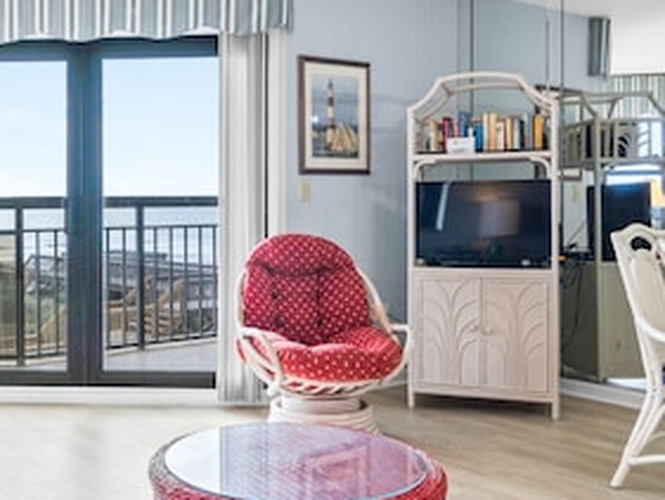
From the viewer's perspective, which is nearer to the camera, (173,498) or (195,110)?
(173,498)

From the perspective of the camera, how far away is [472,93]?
18.2 feet

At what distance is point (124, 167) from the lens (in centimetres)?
477

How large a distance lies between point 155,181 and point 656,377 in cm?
270

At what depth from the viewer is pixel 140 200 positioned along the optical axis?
480 centimetres

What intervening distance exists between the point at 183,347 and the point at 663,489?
252cm

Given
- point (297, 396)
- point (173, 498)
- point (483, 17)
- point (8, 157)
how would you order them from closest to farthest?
point (173, 498), point (297, 396), point (8, 157), point (483, 17)

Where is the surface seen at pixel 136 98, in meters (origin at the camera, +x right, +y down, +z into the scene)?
(-1.12, -0.87, 4.79)

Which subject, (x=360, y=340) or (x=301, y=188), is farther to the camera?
(x=301, y=188)

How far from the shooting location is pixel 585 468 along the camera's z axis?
387 cm

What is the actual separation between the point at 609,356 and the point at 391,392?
3.94 ft

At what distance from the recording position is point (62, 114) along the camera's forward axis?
15.5 ft

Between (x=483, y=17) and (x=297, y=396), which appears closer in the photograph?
(x=297, y=396)

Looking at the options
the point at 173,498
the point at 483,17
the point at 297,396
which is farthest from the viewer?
the point at 483,17

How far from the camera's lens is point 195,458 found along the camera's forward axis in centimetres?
227

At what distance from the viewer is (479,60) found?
5.60 meters

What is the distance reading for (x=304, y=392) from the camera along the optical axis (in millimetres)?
3699

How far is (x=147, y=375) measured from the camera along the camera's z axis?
4.82 meters

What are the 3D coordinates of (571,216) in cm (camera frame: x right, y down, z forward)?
(131, -19, 519)

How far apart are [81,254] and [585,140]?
9.53 feet

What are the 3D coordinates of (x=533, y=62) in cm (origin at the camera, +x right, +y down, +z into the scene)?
(115, -111, 537)

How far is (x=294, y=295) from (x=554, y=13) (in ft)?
7.89

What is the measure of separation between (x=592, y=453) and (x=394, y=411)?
1.08m
